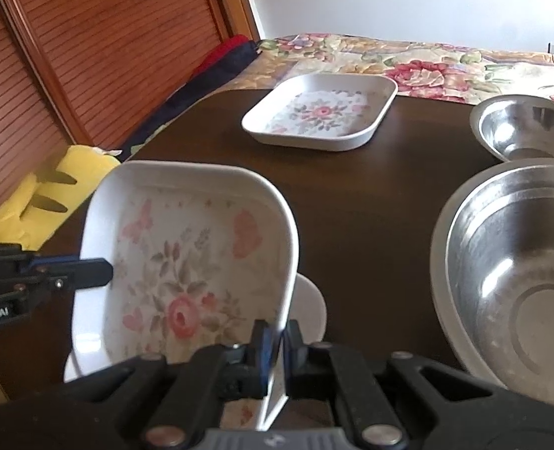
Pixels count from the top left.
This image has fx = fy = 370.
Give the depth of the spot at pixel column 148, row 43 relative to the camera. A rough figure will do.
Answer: 101 centimeters, roughly.
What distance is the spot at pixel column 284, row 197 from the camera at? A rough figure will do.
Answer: It's roughly 32 centimeters from the lens.
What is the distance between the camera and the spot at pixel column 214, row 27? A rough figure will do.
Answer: Roughly 124 centimeters from the viewpoint.
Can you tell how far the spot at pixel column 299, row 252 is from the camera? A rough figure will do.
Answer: It's 27 centimeters away.
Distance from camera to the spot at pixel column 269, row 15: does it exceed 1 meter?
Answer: Yes
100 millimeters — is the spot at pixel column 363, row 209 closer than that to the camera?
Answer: No
